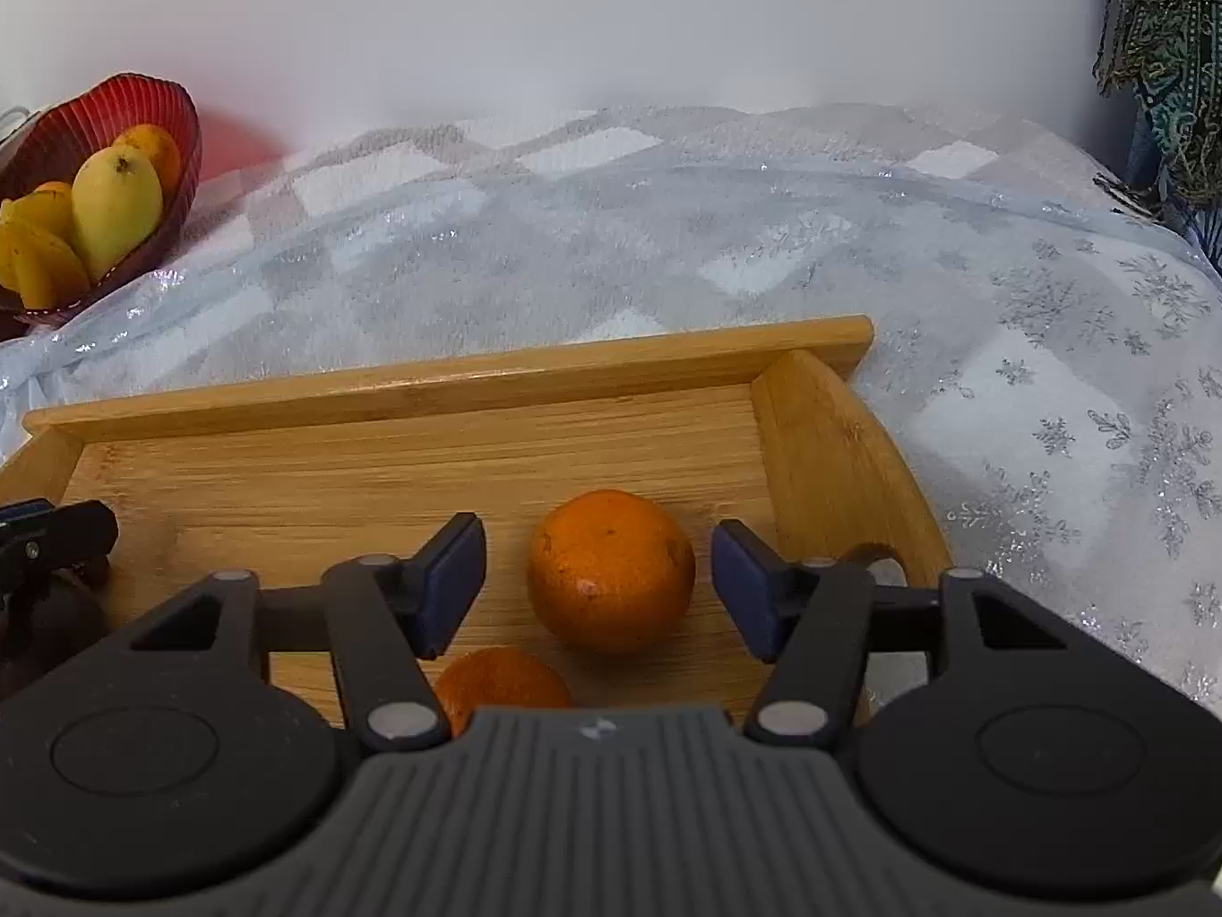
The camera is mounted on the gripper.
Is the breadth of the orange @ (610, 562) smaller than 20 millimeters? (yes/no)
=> no
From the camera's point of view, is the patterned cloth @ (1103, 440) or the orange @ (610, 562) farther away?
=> My answer is the patterned cloth.
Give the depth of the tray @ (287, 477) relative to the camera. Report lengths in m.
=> I'd estimate 0.221 meters.
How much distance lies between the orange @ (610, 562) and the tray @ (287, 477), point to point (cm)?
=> Just about 13.6 centimeters.
